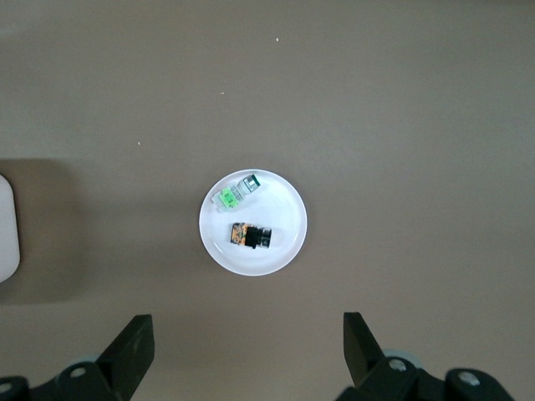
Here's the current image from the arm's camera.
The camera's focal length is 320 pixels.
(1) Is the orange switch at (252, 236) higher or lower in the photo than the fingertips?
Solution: Higher
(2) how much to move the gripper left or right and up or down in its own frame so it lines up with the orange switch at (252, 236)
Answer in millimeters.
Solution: 15 mm left, then 43 mm down
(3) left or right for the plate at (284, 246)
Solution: Right
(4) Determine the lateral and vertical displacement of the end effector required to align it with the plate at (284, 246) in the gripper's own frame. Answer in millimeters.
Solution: 41 mm right, then 65 mm down
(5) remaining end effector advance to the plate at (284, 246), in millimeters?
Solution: 400 mm
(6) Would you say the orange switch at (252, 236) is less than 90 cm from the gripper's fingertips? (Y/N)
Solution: Y
